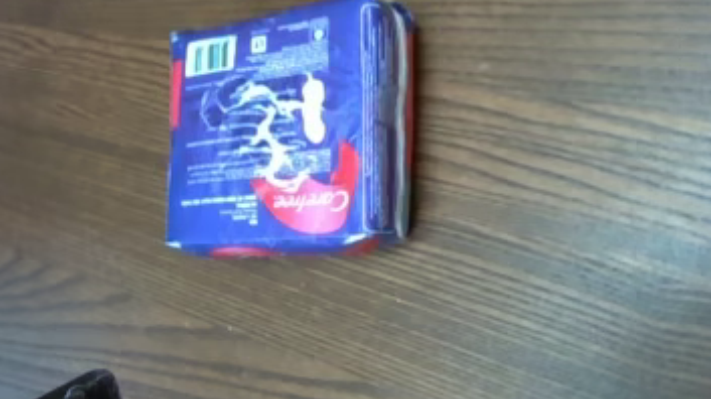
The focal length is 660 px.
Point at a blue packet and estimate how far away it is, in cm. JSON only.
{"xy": [289, 182], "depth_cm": 30.8}
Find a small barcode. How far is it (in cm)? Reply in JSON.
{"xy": [212, 53], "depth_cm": 33.7}
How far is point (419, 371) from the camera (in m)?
0.333
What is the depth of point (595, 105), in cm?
31.6
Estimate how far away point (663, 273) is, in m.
0.294
